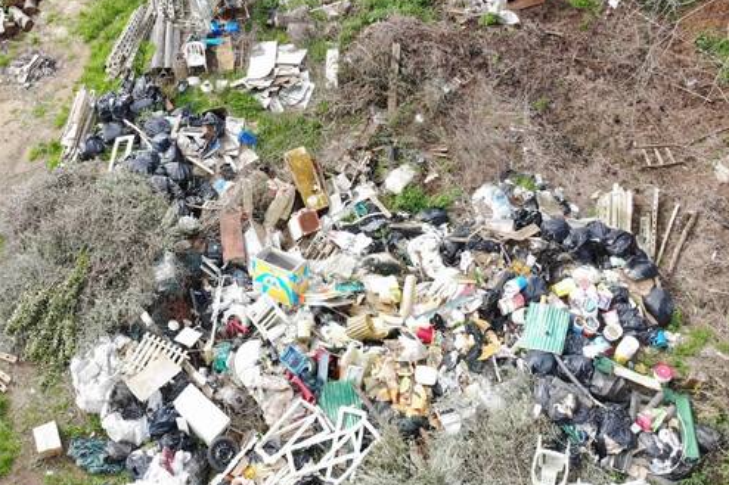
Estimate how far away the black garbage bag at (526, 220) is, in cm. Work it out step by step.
Opposite edges: (514, 219), (541, 219)
True size ~ 37.5 cm
Size in pixels = 541 - 514 = 27 px
Focal length ~ 690 px
Distance from the camera = focal length * true size / size in pixels = 690 * 37.5 / 27 = 958.3 cm
